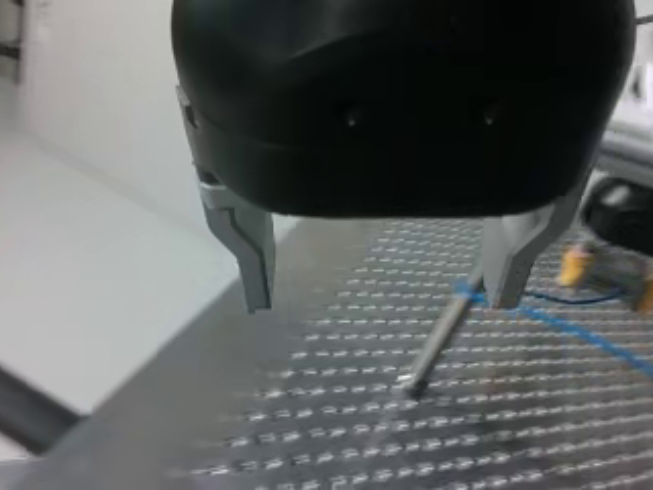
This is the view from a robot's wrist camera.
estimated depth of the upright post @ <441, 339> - 35.5 cm
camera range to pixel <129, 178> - 158.5 cm
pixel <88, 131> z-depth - 156.8 cm
